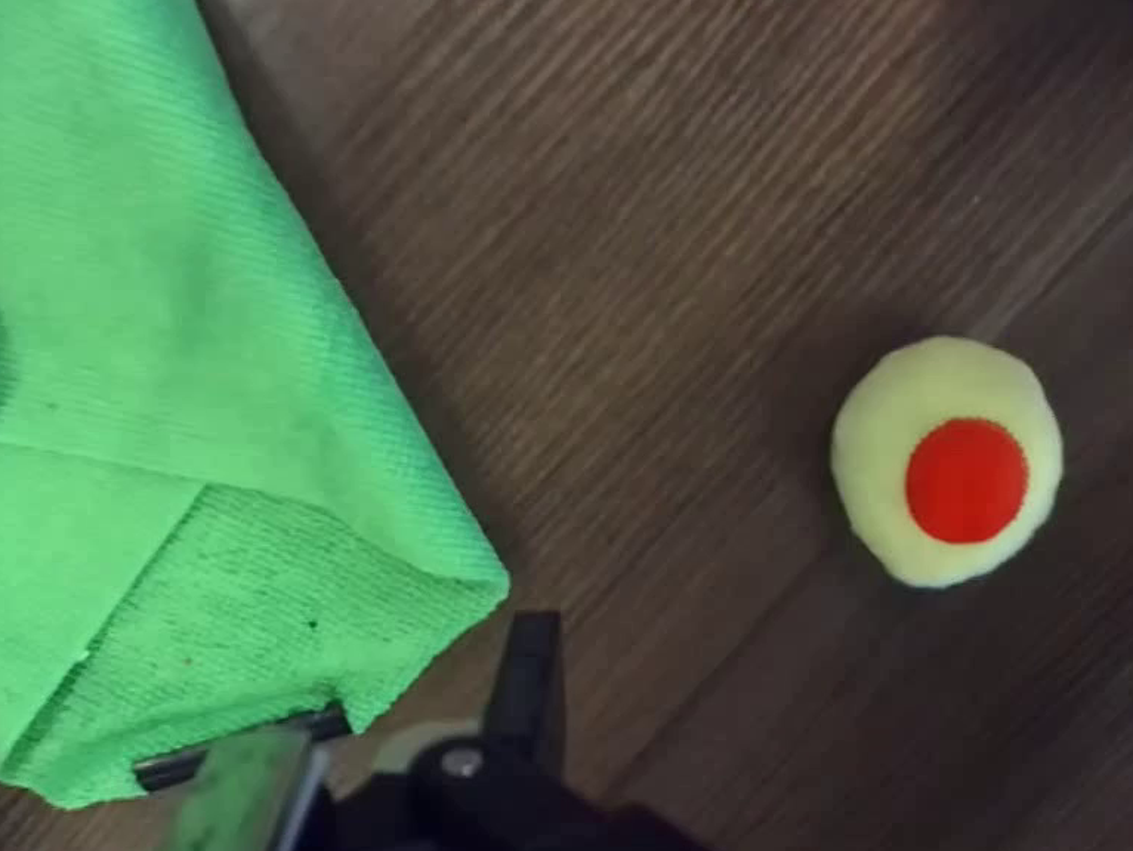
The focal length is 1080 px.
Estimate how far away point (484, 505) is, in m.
0.253
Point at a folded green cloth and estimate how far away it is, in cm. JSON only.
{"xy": [116, 366], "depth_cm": 21.7}
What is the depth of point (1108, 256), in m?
0.257
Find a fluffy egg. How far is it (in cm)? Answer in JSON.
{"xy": [944, 461], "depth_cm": 23.6}
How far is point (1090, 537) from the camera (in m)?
0.280
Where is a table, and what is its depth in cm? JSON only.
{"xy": [679, 440], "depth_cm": 25.6}
